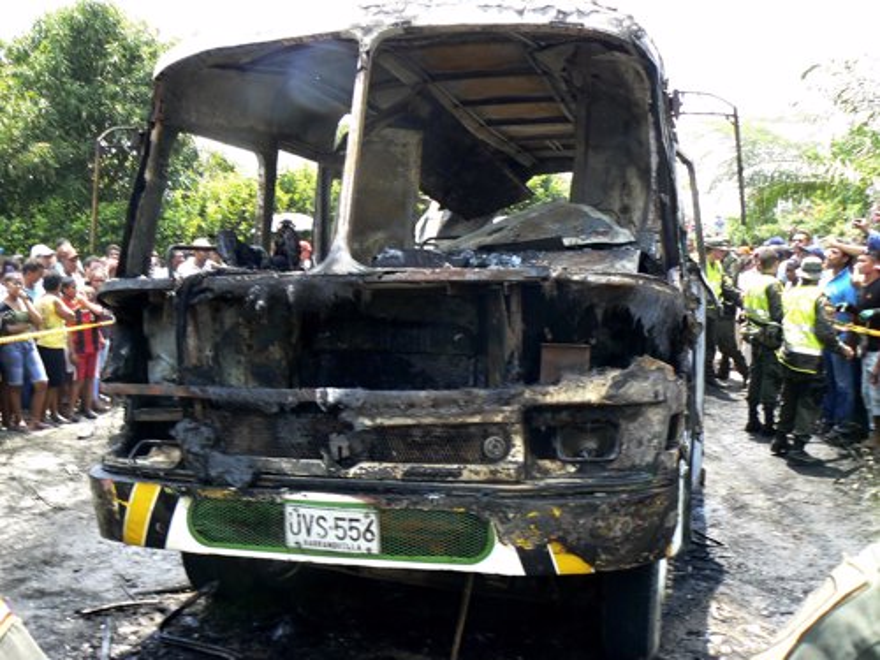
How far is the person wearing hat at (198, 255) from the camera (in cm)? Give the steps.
Edge pixels: (175, 273), (222, 261)
Physical size ≈ 26.5 cm
Size in the image = √((222 - 175)² + (273 - 261)²) = 49 px
Focal length ≈ 950 px
Depth = focal length · physical size / size in the image = 950 · 26.5 / 49 = 513.8 cm
